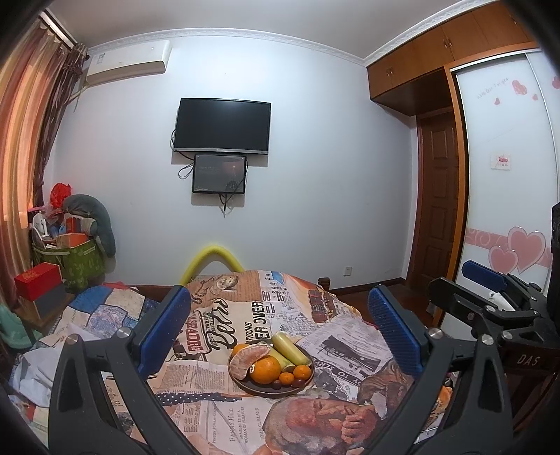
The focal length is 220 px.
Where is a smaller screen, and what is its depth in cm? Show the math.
Position in the image: (219, 173)
Endpoints: (218, 193), (220, 154)
Size in pixels = sqrt((220 - 218)^2 + (193 - 154)^2) = 39 px
Actual size ≈ 28.7 cm
Depth = focal length * actual size / size in pixels = 220 * 28.7 / 39 = 161.9 cm
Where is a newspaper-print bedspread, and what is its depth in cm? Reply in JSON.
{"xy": [242, 315], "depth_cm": 66.1}
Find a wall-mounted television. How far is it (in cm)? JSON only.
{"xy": [222, 126], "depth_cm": 145.2}
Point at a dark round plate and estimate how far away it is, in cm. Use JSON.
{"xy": [260, 391], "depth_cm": 33.1}
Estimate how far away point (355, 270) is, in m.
2.079
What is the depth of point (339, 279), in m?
2.037
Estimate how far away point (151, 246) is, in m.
1.490
